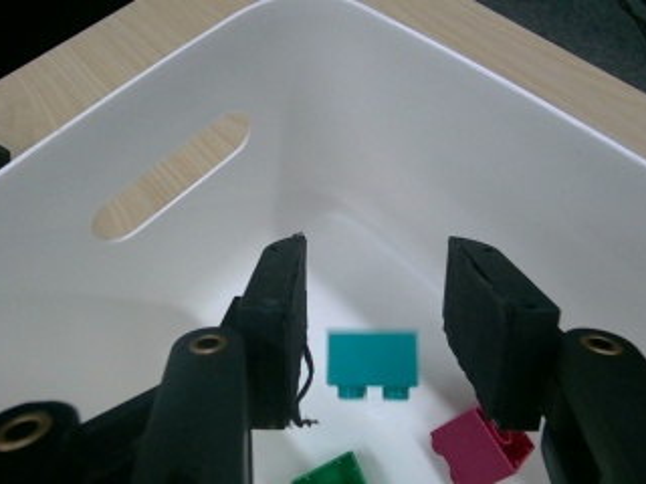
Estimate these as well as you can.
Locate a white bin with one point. [162, 293]
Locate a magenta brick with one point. [481, 450]
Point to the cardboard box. I don't see any cardboard box in this image.
